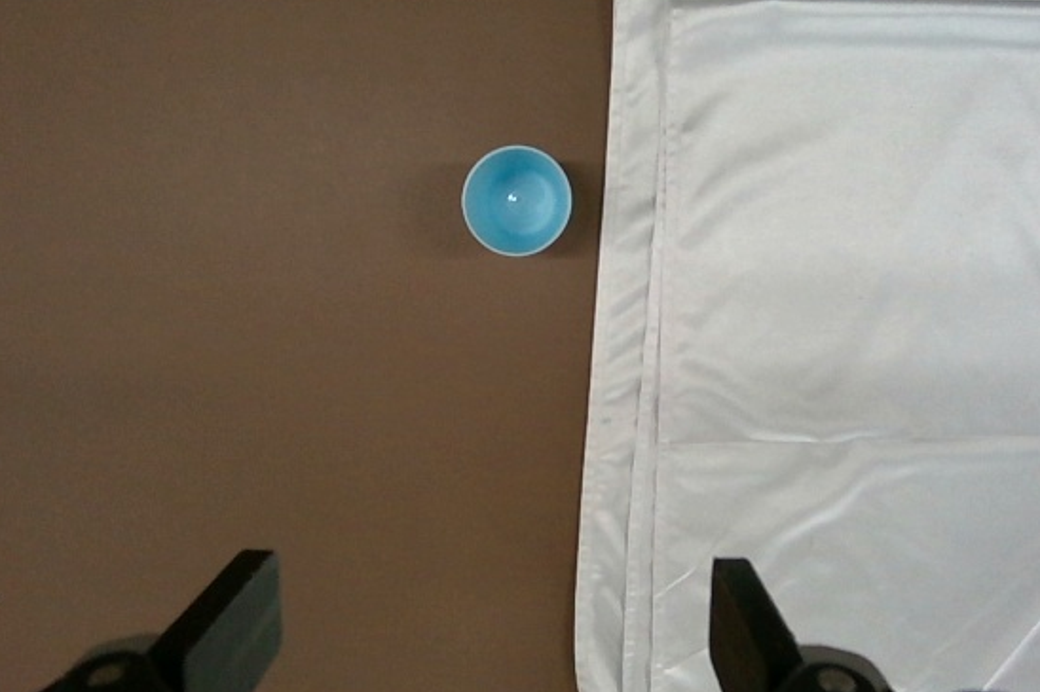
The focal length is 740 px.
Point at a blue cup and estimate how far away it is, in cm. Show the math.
Position in the image: (519, 190)
Opposite edges: (516, 146), (516, 254)
Size in pixels = 254 − 146 = 108 px
Actual size ≈ 8.1 cm
Distance = focal length × actual size ÷ size in pixels = 740 × 8.1 ÷ 108 = 55.5 cm
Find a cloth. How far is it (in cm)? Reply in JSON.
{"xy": [868, 347], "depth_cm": 60.2}
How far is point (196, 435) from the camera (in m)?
0.627
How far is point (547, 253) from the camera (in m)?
0.601
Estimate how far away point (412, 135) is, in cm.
59.3
